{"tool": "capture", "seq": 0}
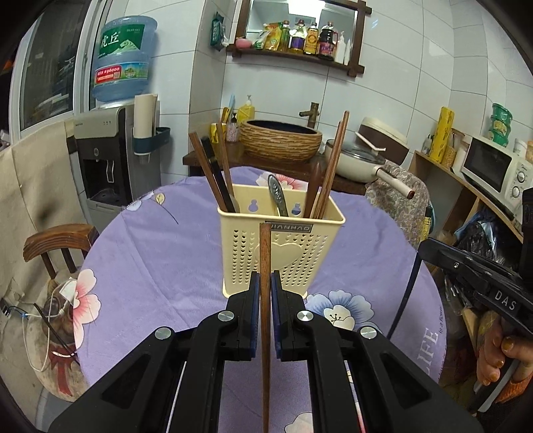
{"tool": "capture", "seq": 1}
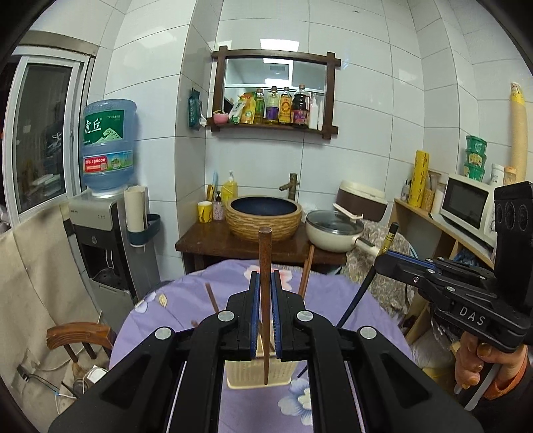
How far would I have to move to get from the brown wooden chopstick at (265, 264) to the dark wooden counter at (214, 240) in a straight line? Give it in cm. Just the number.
86.5
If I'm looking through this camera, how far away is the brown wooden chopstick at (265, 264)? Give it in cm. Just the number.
12.1
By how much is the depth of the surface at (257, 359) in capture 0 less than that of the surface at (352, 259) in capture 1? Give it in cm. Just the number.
66.3
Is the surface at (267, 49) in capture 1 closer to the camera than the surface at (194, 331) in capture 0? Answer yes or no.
no
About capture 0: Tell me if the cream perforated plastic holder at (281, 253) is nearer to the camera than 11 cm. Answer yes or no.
no
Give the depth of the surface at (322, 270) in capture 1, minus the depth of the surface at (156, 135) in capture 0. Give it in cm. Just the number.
28.2
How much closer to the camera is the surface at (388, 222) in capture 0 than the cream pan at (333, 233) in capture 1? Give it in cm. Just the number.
31.8
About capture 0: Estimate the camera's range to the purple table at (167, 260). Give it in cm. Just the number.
32.9
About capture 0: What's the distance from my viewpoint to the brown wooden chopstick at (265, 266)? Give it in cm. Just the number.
12.0
